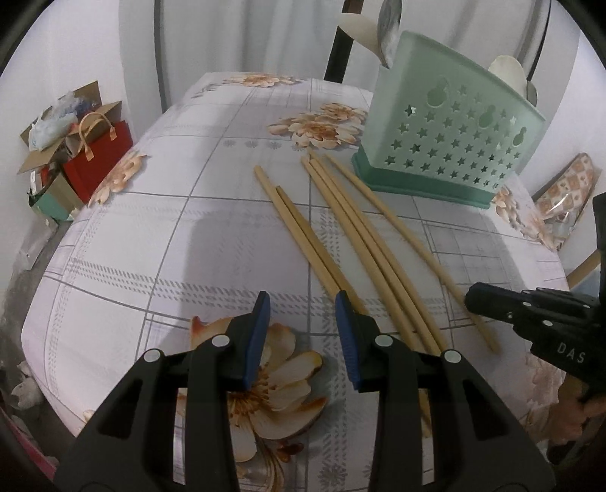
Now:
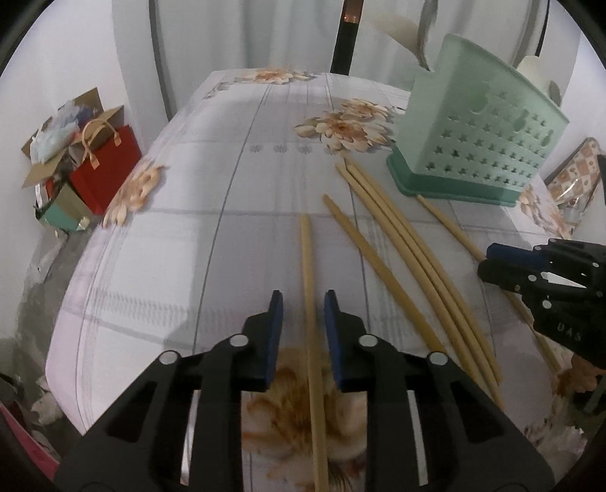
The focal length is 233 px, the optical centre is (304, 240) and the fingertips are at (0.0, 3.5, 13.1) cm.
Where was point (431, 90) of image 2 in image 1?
[388, 85]
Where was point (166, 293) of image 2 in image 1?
[131, 263]
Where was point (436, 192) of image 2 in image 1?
[397, 187]
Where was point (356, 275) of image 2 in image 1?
[301, 257]
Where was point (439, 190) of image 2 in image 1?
[400, 185]
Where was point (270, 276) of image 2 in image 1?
[223, 252]
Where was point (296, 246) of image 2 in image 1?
[249, 227]
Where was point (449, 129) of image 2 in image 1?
[406, 123]
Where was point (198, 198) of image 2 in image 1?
[171, 183]
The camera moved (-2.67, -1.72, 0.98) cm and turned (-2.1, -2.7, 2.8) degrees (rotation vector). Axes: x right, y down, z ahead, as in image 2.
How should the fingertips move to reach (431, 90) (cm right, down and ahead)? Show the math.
Same point in image 1: (388, 85)
Lens distortion: too large to triangulate
Depth by eye ~ 12.3 cm
Right of the camera ~ 9.2 cm
Down from the camera ~ -10.8 cm
From the fingertips = (right, down, depth) - fingertips = (9.2, -10.8, 12.3) - (0.0, 3.5, 13.1) = (9.2, -14.3, -0.8) cm
Between the fingers? no
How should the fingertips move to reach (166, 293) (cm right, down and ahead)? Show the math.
Same point in image 1: (131, 263)
Lens distortion: significant, but it mostly cancels in the depth
Without the rotation = (131, 263) rotated by (2.1, 2.7, -2.8) degrees = (149, 262)
Disparity in y = 262 - 293 = -31 px
Pixels from centre = 262 - 240 = 22 px
Depth = (focal length * move down - pixels from centre * move ahead) / disparity = (233 * (-1.72) - 22 * 0.98) / (-31) = (-400.76 - 21.56) / (-31) = -422.32 / (-31) = 13.6 cm
Right of the camera ~ -9.5 cm
Down from the camera ~ 3.6 cm
From the fingertips = (right, down, depth) - fingertips = (-9.5, 3.6, 13.6) - (0.0, 3.5, 13.1) = (-9.5, 0.1, 0.5) cm
Between the fingers? no
